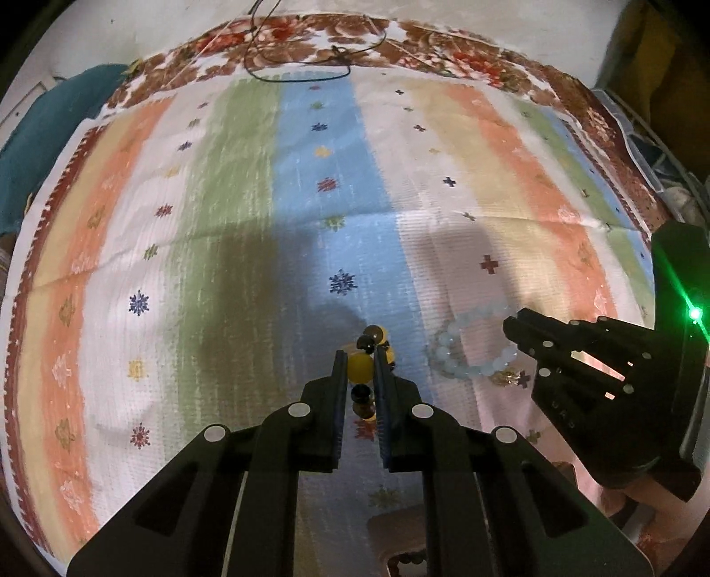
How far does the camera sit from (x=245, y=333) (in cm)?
19.7

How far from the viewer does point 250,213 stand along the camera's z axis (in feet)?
0.798

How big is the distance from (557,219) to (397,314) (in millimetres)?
285

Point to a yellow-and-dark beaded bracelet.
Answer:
(360, 371)

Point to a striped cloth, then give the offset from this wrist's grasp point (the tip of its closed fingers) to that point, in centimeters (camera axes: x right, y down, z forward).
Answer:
(311, 178), offset (-5.2, -15.7, 14.0)

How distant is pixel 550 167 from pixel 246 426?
0.566m

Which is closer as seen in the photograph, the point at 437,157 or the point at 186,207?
the point at 186,207

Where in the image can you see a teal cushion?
[53, 124]

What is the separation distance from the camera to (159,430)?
15.0 centimetres

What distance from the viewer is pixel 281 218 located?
0.803 ft

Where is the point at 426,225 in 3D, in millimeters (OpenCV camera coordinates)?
(65, -66, 257)

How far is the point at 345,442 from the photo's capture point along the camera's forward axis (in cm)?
17.3

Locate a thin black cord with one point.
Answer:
[311, 73]

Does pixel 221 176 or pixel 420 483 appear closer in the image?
pixel 420 483

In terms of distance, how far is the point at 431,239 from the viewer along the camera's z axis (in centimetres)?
25.1

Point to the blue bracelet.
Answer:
[444,355]

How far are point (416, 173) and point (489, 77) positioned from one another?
546 mm

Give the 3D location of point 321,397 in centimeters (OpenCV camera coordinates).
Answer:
(-1.3, 3.5, 8.6)

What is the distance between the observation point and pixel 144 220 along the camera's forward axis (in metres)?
0.226

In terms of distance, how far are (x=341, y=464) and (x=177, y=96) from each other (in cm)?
63.7

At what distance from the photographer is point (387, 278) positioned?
231 mm

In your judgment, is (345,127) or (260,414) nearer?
(260,414)
